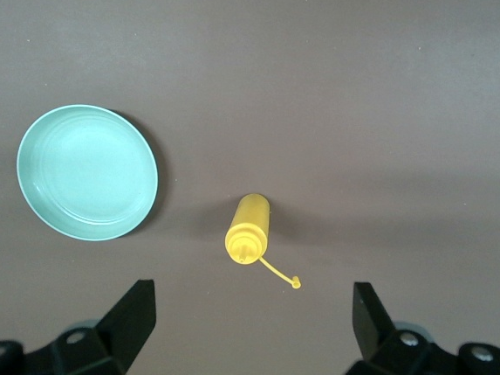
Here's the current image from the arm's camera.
Looking through the camera, the yellow squeeze bottle located at (247, 234) is about 14.3 inches away.
Relative to where the gripper currently aims, the mint-green plate located at (88, 170) lies 10.6 inches to the left and 0.6 inches up.
Depth-wise, along the approach, the mint-green plate located at (88, 170) lies in front of the fingers by 13.3 inches.
